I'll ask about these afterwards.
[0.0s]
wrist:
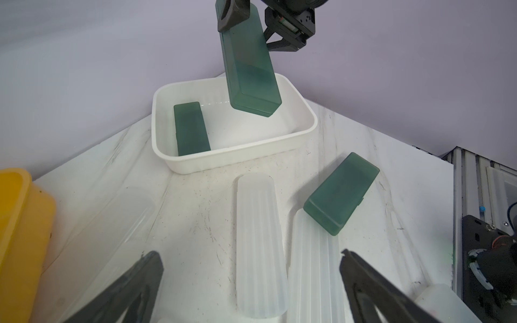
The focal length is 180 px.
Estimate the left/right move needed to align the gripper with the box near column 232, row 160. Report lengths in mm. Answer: 47 mm to the left
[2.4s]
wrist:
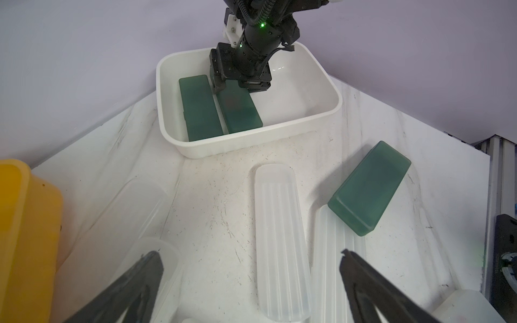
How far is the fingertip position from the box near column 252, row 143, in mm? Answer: 278 mm
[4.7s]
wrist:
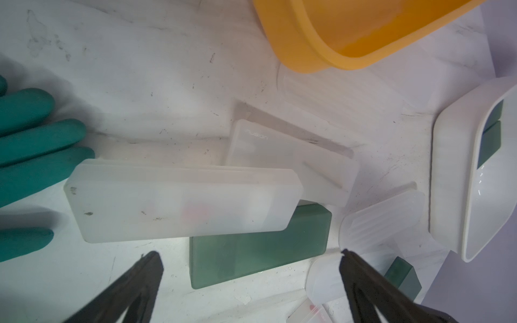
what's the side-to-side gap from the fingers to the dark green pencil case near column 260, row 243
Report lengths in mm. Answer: 7 mm to the right
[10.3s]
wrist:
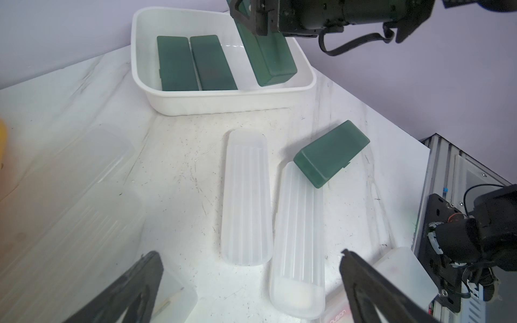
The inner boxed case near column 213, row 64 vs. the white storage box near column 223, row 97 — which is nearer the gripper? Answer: the white storage box
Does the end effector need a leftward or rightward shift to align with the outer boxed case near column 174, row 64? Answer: left
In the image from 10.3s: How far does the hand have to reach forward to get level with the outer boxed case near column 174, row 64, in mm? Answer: 362 mm
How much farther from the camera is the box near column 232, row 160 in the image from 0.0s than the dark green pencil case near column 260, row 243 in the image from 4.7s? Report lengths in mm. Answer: 168 mm
